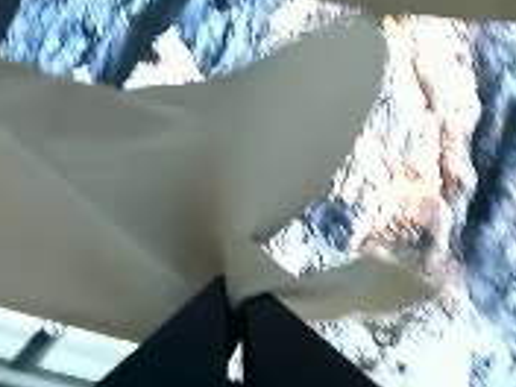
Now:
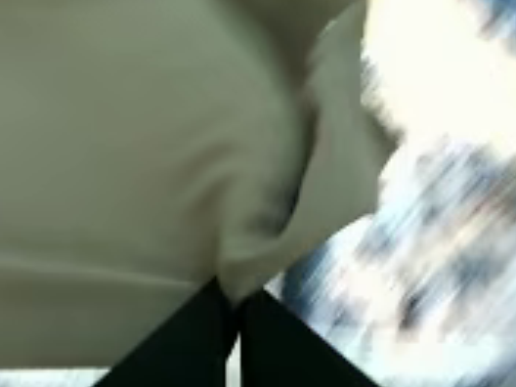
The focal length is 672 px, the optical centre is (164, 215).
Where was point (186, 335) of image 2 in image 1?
on the gripper
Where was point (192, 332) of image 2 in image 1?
on the gripper
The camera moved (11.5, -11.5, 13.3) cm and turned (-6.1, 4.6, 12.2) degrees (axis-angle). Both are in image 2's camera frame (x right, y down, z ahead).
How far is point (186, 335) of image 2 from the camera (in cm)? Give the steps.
In image 1: it moves with the camera, so can't triangulate
Estimated depth: about 12.8 cm
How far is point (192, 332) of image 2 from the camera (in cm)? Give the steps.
In image 1: it moves with the camera, so can't triangulate
Estimated depth: about 12.9 cm
